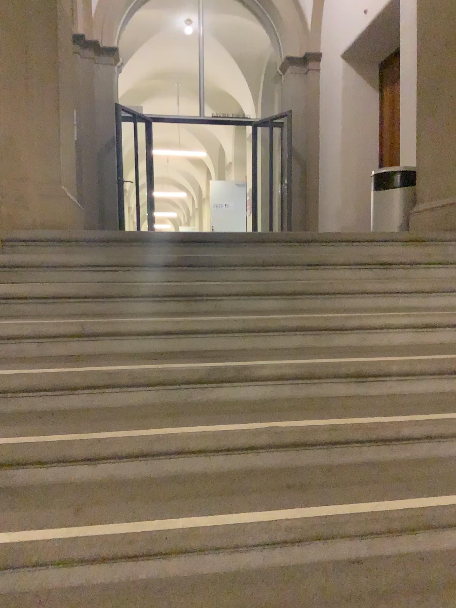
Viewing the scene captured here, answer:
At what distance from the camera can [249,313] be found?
251 cm

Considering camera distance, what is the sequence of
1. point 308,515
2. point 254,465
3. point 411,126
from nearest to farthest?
point 308,515 → point 254,465 → point 411,126

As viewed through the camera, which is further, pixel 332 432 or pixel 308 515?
pixel 332 432

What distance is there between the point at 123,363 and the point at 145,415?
356 millimetres

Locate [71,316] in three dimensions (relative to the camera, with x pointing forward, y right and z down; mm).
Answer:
(2412, -744, 89)

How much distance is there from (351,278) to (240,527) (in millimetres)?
1823

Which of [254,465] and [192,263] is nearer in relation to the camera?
[254,465]

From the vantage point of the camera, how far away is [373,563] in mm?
1451

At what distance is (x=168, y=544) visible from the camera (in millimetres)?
1378

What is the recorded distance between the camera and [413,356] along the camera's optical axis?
86.5 inches

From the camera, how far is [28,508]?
1.46m

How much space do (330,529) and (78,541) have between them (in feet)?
2.27

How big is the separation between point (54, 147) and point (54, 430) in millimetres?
2216

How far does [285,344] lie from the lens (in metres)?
2.29

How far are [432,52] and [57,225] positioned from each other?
330cm

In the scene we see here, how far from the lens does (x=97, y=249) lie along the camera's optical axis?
115 inches

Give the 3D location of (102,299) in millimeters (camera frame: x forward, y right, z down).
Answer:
(2553, -632, 10)

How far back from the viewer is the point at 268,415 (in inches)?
72.5

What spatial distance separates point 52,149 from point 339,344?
2.26 meters

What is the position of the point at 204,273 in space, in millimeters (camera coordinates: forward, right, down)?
(2863, -129, -137)

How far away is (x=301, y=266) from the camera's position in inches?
119

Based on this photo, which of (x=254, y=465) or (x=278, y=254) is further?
(x=278, y=254)

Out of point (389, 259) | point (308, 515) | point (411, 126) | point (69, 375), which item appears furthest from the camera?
point (411, 126)
